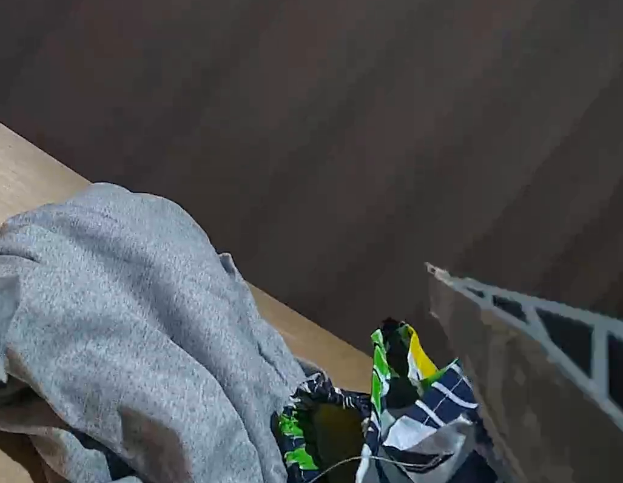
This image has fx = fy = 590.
I need to know which of the spot at <241, 344> and the spot at <48, 314> is farther from the camera.
a. the spot at <241, 344> b. the spot at <48, 314>
a
Work out how far the spot at <161, 364> is from the camera's viewpoint.
a. 15.3 inches b. 8.7 inches c. 27.1 inches d. 4.9 inches
b
Which has more distance from the camera: the spot at <106, 213> or the spot at <400, 127>?
a. the spot at <400, 127> b. the spot at <106, 213>
a
Camera-to-spot at <335, 377> range?
a. 18.1 inches b. 6.7 inches c. 11.0 inches
a
Range to the spot at <324, 398>?
a. 17.6 inches b. 29.2 inches c. 10.6 inches
c
